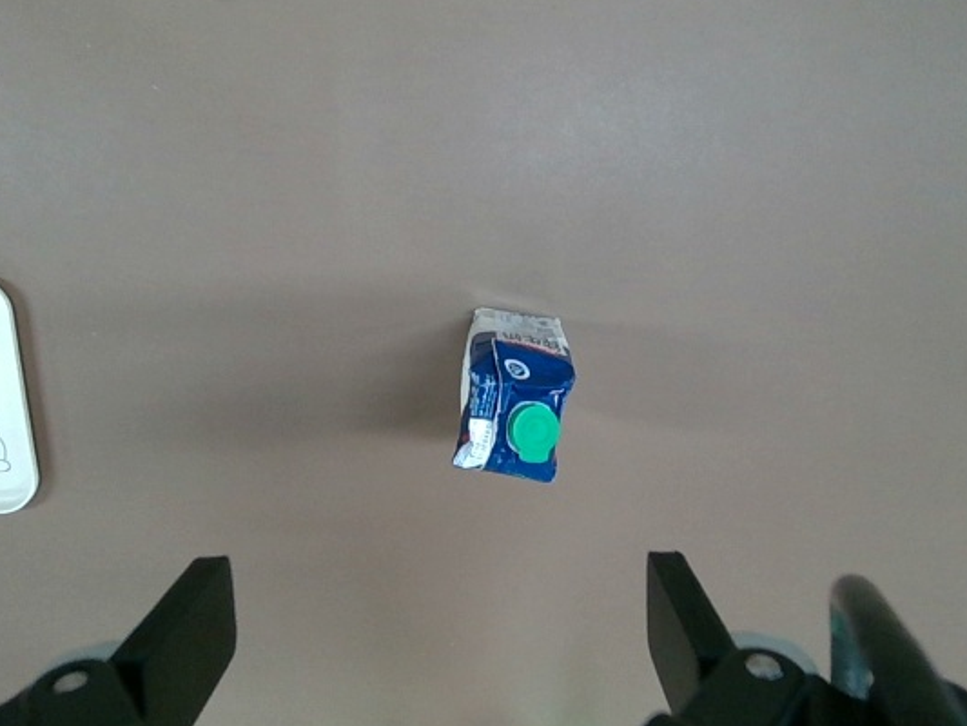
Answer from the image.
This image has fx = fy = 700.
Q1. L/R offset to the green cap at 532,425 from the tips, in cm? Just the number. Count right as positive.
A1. 4.1

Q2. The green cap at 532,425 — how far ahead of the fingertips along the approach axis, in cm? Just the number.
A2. 25.9

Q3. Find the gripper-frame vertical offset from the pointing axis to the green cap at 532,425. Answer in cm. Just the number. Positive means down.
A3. 4.1

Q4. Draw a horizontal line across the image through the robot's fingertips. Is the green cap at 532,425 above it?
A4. yes

